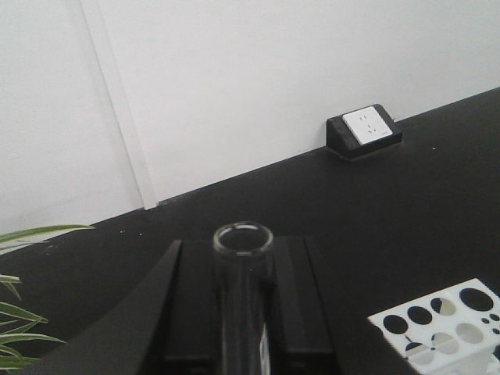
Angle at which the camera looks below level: 33 deg
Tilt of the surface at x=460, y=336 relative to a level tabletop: 2 deg
